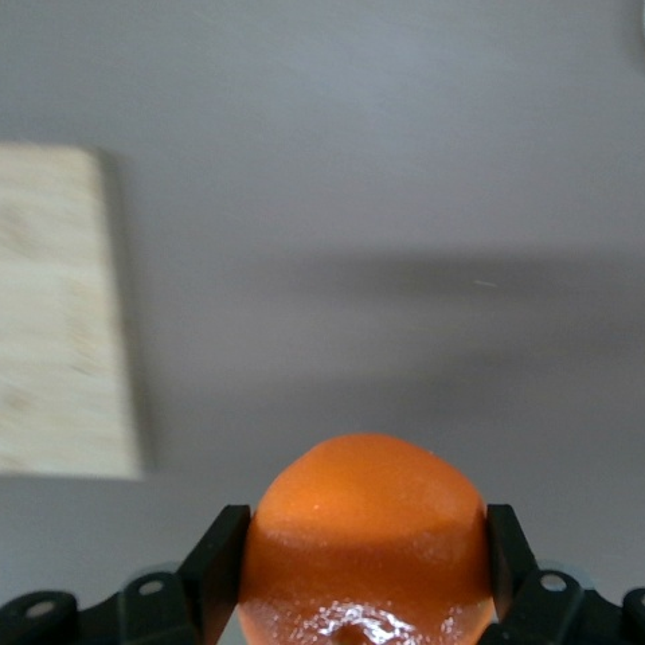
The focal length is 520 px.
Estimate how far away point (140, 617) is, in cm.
10.0
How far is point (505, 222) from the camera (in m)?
0.34
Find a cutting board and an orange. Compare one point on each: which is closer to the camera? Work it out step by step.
Cutting board: at (49, 383), depth ~ 37.1 cm
Orange: at (364, 550), depth ~ 12.3 cm
Compare the depths: 12.3 < 37.1
Closer: orange
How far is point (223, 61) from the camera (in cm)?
31.6
